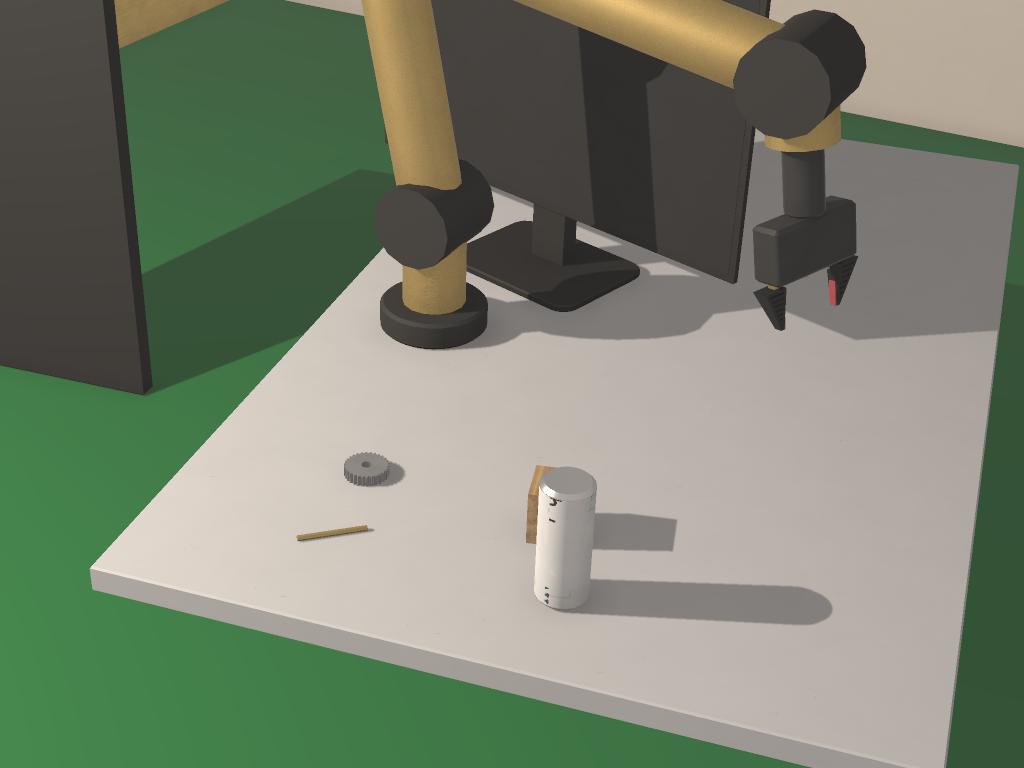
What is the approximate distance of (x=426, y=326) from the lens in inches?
74.52

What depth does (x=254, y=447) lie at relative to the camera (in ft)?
5.626

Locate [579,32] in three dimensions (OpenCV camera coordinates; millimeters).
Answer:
(82, -427, 1909)

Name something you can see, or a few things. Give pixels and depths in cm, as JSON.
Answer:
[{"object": "gear", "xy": [366, 469], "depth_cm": 166.4}]

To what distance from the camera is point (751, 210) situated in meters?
2.289

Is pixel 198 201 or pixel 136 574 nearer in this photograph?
pixel 136 574

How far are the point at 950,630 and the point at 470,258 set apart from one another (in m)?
0.874

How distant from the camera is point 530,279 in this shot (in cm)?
205.7

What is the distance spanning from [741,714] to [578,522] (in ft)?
0.733

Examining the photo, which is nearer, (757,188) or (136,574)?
(136,574)

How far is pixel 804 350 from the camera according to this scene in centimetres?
193.9

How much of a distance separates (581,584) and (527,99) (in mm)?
767

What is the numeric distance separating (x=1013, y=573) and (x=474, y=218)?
1.243 meters

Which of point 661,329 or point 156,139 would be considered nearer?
point 661,329

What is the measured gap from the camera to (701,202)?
1877mm

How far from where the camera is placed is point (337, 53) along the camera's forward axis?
4653 mm

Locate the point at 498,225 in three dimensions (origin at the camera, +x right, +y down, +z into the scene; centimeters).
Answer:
(-1.9, -22.4, 221.8)

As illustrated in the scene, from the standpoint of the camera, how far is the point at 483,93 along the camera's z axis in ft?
6.760
